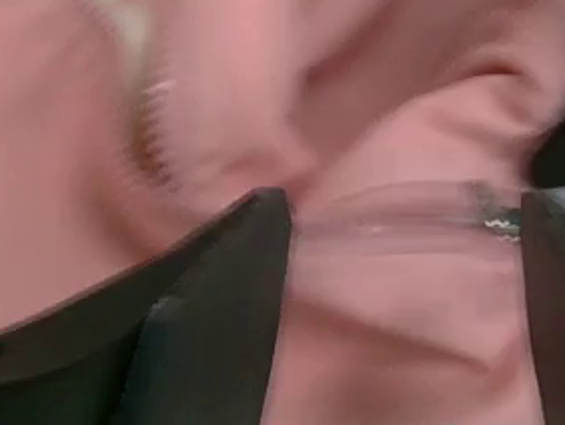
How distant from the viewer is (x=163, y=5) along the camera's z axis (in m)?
0.230

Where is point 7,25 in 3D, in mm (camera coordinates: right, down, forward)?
(-77, -53, 234)

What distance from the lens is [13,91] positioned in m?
0.234

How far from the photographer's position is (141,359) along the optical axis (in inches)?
3.19

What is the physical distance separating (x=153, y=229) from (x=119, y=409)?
0.521 feet

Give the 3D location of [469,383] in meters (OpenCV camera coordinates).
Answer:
(0.052, 0.047, 0.217)

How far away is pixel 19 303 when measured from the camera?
0.771 ft

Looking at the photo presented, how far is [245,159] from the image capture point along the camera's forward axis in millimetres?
225

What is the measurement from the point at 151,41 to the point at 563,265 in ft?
0.520

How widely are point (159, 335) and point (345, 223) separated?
12.9cm

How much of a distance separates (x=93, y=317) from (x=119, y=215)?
0.471ft

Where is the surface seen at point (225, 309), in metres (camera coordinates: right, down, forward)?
(-0.007, 0.013, 0.109)

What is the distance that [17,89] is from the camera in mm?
234

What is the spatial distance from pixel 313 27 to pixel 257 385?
0.515 feet

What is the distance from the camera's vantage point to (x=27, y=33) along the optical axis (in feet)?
0.772

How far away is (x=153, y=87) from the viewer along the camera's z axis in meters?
0.222

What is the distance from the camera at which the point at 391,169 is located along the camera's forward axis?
21.1 cm

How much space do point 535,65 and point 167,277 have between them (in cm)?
15.2
